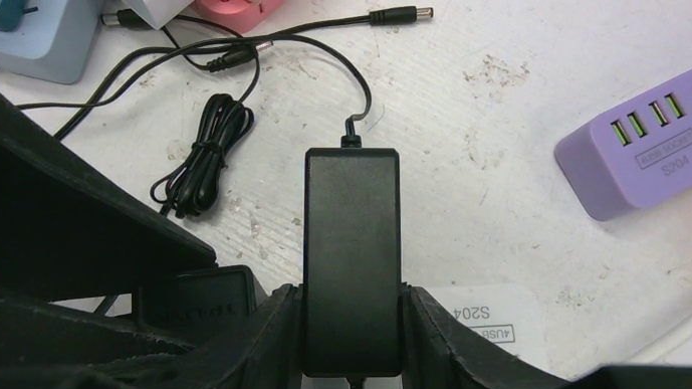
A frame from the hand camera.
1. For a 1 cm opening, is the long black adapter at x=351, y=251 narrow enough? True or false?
false
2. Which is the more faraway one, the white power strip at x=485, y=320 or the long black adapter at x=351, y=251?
white power strip
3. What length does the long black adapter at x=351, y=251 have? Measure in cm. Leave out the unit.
7.0
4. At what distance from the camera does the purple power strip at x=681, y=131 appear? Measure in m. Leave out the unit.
0.202
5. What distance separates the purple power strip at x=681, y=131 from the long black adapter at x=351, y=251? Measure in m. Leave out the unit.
0.177
